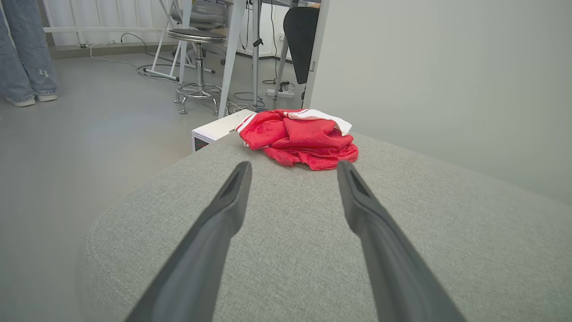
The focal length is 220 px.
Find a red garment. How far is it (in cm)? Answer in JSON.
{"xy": [306, 141], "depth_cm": 35.2}
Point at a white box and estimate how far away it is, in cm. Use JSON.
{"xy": [207, 133], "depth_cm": 82.9}
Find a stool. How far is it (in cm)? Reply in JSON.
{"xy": [201, 91], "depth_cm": 139.0}
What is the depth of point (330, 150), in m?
0.369
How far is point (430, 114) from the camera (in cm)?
64.3
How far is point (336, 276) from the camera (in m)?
0.223
